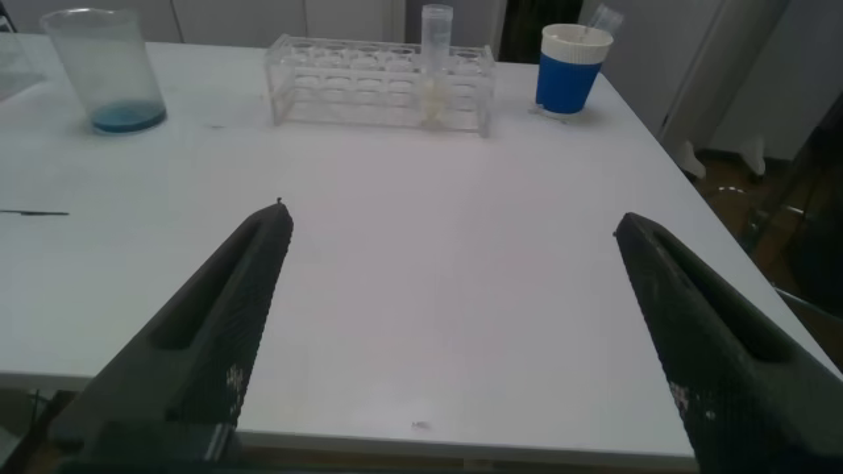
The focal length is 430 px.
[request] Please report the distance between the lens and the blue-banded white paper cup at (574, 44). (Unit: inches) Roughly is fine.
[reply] That's 18in.
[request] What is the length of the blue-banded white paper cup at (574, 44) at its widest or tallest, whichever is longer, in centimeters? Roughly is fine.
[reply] Maybe 10cm.
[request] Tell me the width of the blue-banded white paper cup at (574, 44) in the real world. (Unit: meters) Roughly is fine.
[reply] Approximately 0.06m.
